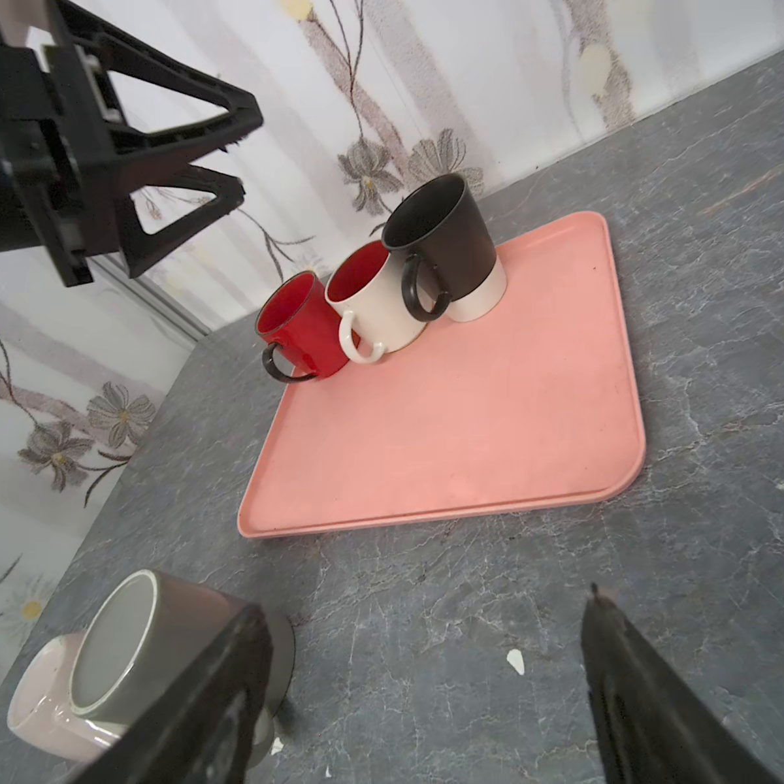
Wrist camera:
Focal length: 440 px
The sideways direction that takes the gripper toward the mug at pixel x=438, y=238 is right.
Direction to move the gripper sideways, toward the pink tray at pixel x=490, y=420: right.
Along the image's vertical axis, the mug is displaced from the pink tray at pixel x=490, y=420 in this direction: up.
